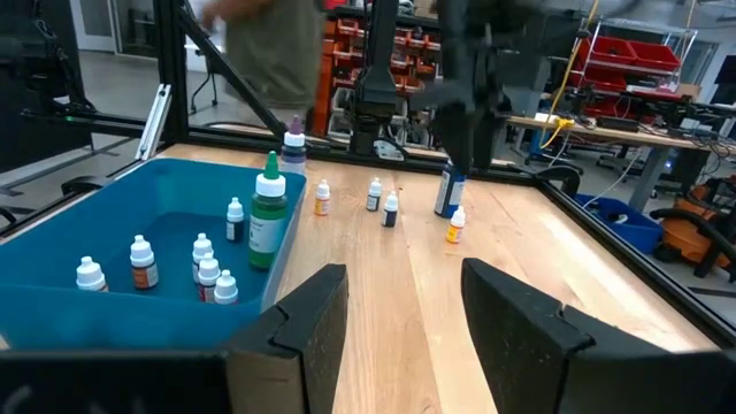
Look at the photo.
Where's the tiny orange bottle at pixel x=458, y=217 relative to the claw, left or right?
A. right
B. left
A.
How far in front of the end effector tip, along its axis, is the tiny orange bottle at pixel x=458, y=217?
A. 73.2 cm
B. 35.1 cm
B.
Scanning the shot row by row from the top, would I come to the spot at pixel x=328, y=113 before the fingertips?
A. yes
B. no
A.
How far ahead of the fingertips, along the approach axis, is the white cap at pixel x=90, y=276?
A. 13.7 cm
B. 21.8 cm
A.
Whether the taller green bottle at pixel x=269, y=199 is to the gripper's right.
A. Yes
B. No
B.
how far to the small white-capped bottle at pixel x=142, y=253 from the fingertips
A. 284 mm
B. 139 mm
A.
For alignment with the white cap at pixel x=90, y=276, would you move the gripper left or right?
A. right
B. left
B.
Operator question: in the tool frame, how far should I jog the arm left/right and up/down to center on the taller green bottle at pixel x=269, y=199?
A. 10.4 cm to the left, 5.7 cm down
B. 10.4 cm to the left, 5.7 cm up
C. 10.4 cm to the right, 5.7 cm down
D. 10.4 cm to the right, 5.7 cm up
A.
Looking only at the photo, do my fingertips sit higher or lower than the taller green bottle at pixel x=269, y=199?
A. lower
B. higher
A.
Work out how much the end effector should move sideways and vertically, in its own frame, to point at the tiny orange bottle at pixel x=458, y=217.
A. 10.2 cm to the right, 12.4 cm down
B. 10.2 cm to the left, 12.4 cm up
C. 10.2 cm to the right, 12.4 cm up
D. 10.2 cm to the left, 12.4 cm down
A.
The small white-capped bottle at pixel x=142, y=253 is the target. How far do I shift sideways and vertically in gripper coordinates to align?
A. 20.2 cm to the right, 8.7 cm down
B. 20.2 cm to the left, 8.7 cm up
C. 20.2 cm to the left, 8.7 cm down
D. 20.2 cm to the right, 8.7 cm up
C.
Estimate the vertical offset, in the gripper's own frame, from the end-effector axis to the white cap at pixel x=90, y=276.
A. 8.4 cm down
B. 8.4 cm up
A.
